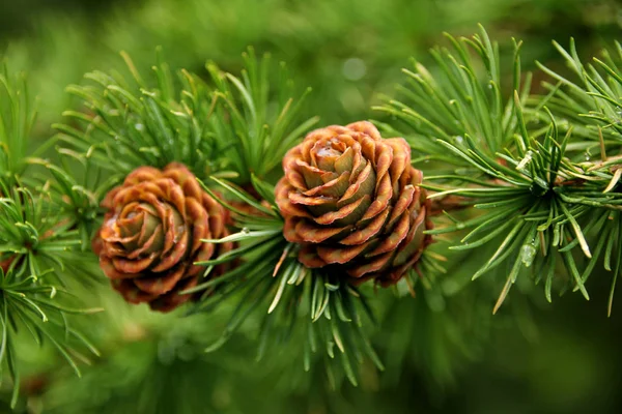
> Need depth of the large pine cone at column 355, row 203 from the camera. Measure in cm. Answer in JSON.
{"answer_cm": 16.4}
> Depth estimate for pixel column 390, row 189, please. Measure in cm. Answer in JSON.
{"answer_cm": 16.5}
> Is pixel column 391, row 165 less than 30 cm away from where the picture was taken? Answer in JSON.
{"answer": true}
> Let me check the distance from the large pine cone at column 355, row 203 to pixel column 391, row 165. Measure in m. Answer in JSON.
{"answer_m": 0.010}
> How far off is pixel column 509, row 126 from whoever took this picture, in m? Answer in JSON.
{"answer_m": 0.181}
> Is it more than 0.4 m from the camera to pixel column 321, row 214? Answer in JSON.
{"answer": false}
